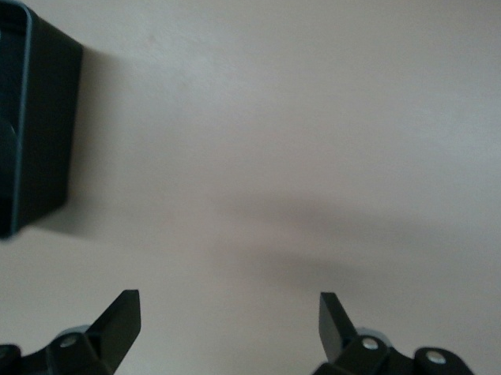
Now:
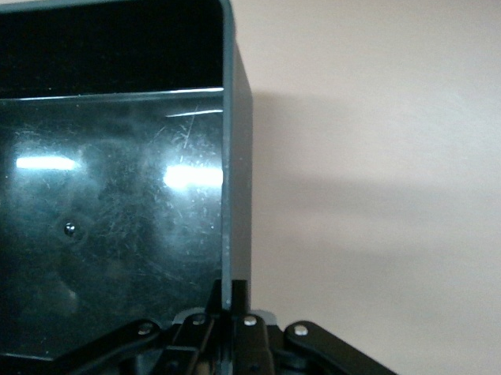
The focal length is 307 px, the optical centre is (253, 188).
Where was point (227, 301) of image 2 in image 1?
on the gripper
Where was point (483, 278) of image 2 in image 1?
out of view
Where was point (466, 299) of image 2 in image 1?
out of view
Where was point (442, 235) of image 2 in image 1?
out of view
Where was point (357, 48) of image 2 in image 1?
out of view
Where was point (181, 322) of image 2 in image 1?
on the gripper
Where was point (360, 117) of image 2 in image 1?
out of view
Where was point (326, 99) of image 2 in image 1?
out of view
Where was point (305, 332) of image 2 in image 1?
on the gripper
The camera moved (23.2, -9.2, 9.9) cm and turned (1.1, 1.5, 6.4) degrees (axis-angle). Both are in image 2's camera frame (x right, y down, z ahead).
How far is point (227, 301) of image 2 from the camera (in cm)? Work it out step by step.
Same point in image 1: it moves with the camera, so can't triangulate
Depth ≈ 13.1 cm
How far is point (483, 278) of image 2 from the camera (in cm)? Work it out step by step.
Same point in image 1: out of view, so can't triangulate
Depth ≈ 31.7 cm
